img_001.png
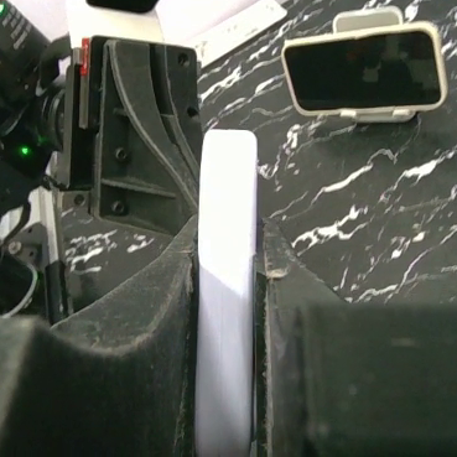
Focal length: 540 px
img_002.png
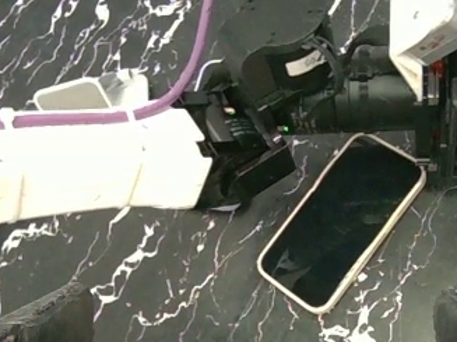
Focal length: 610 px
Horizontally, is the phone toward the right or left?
right
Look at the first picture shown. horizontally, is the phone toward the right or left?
right
